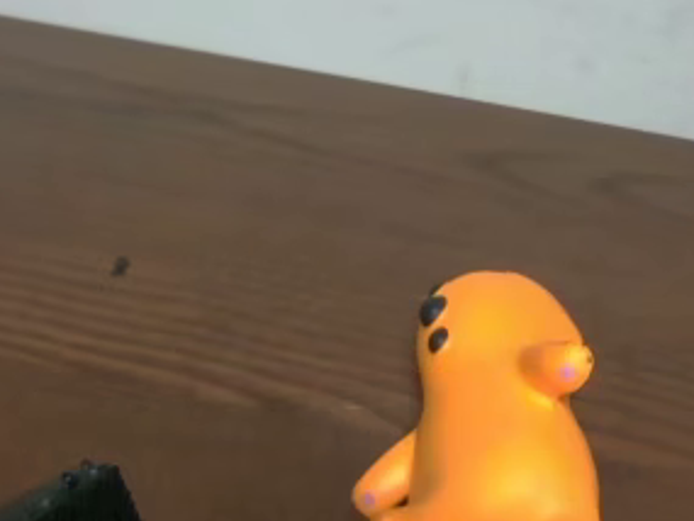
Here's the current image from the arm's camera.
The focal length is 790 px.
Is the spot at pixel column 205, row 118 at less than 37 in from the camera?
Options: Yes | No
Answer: Yes
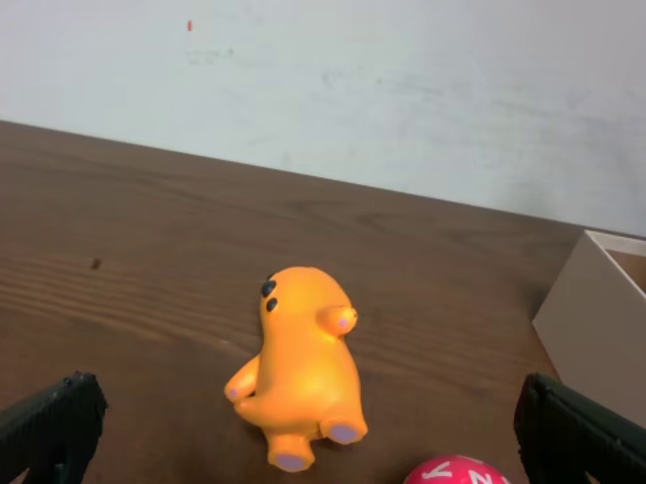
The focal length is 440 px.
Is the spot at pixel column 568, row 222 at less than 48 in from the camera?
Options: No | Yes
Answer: Yes
